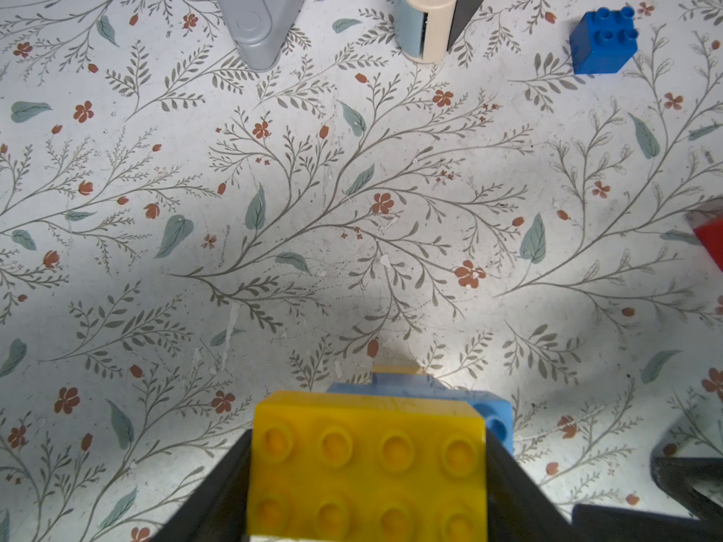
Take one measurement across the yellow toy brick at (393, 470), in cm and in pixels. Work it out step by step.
Actual span ≈ 6.0 cm
Edges: (251, 462), (485, 476)
Span in the image = √((485 − 251)² + (476 − 462)²) = 234 px
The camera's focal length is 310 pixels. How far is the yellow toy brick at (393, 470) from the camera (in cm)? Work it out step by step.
Distance from the camera = focal length × actual span / span in the image = 310 × 6.0 / 234 = 7.9 cm
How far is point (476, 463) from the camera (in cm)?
7.7
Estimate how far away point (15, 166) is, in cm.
23.1
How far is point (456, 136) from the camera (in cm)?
22.4
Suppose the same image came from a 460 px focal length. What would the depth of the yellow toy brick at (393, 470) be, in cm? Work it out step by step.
Distance from the camera = focal length × actual span / span in the image = 460 × 6.0 / 234 = 11.8 cm
